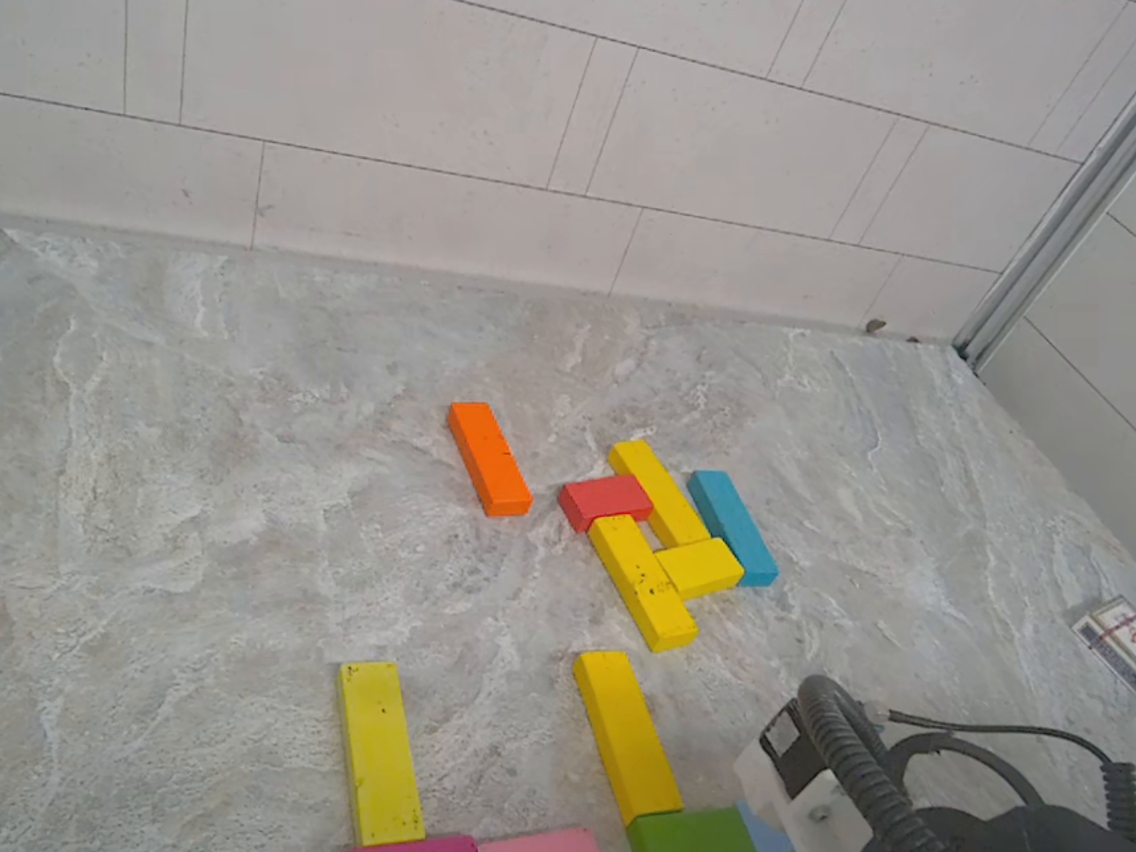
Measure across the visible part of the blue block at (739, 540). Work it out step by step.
Actual span ≈ 8.9 cm
Edge pixels: (700, 471), (764, 585)
Span in pixels = √((764 - 700)² + (585 - 471)²) = 131 px
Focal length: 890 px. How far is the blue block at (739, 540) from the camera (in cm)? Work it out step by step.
Distance from the camera = focal length · actual span / span in pixels = 890 · 8.9 / 131 = 60.5 cm
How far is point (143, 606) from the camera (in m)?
0.43
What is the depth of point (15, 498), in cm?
45.3
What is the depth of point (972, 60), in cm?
74.4
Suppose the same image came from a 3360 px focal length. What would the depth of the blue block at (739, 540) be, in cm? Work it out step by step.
Distance from the camera = focal length · actual span / span in pixels = 3360 · 8.9 / 131 = 228.3 cm
